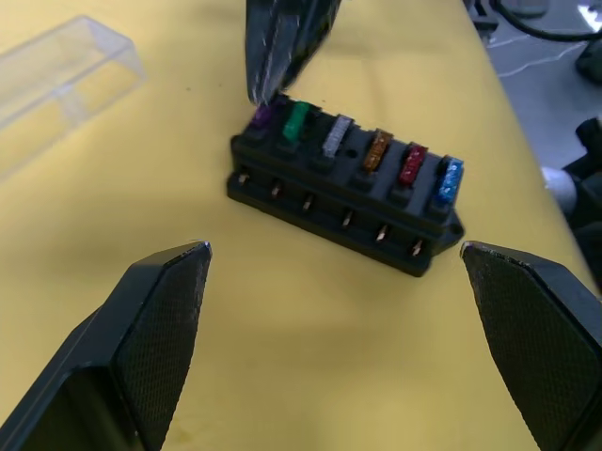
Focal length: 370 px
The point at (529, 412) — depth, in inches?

About 3 in.

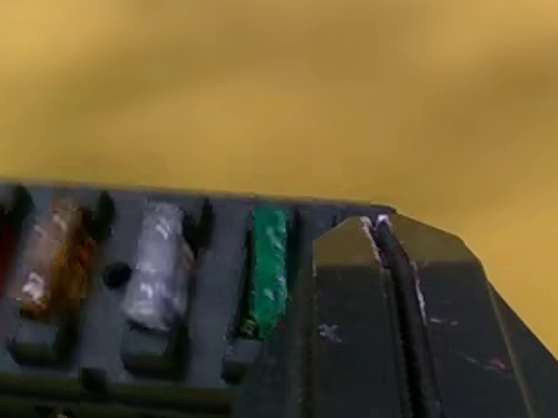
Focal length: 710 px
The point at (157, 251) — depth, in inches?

About 5 in.

